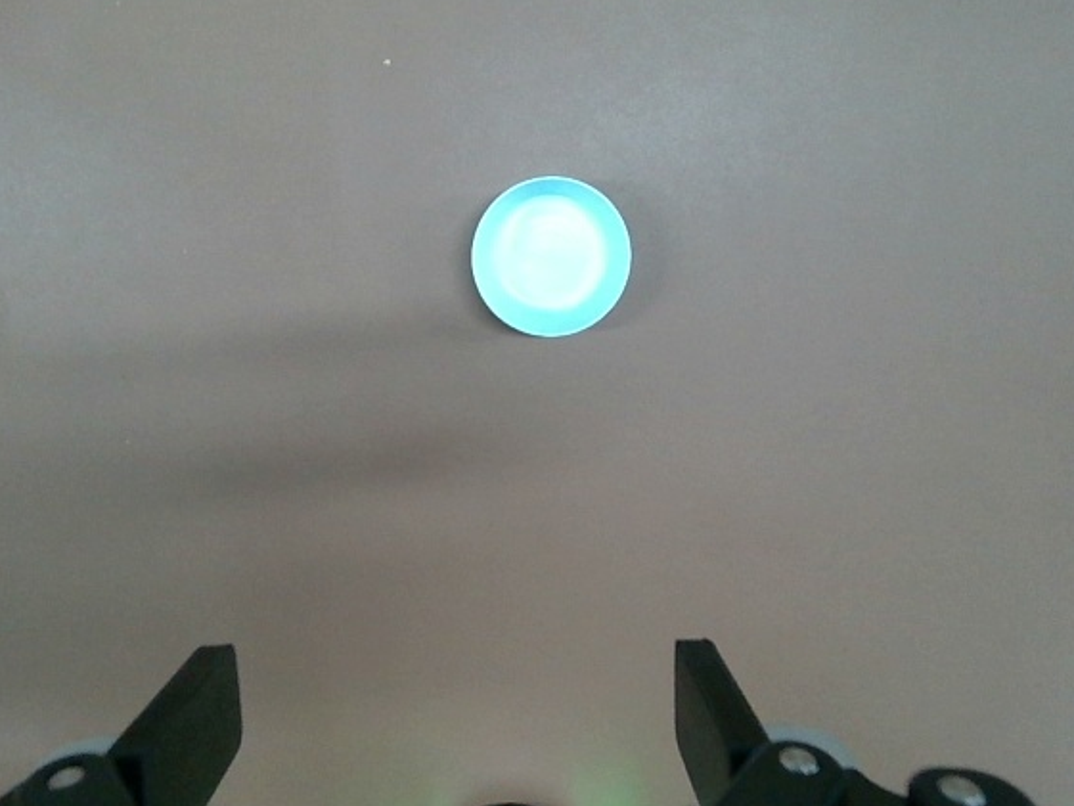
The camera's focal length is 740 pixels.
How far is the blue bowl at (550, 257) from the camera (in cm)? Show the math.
Real size ≈ 12.4 cm
Edge pixels: (469, 257), (630, 257)
Size in the image = 630 - 469 = 161 px
Depth = focal length × real size / size in the image = 740 × 12.4 / 161 = 57.0 cm
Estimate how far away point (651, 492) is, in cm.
63.9
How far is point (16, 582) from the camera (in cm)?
67.6
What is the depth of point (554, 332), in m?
0.580
